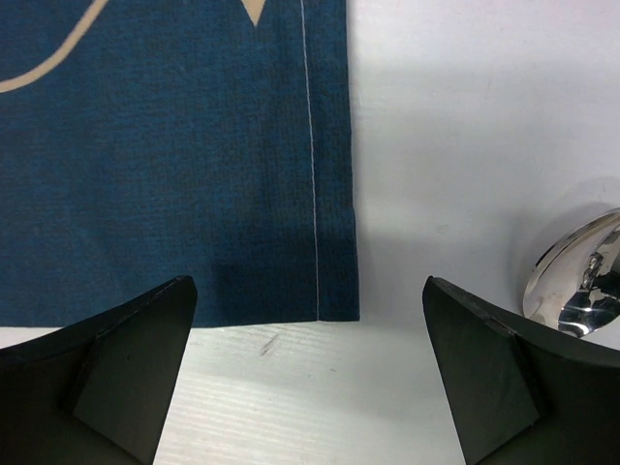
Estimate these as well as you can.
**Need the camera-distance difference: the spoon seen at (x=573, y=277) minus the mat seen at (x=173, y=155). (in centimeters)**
-2.9cm

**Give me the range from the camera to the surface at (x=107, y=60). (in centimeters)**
16.6cm

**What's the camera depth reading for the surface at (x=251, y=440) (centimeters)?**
19.4cm

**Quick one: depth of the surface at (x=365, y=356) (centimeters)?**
17.9cm

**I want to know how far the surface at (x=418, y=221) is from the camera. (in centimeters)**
16.6cm

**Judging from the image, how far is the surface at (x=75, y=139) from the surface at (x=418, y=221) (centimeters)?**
15.9cm

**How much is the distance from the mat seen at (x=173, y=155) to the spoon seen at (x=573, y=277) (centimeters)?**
17.0cm

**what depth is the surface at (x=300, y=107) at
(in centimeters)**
16.1cm

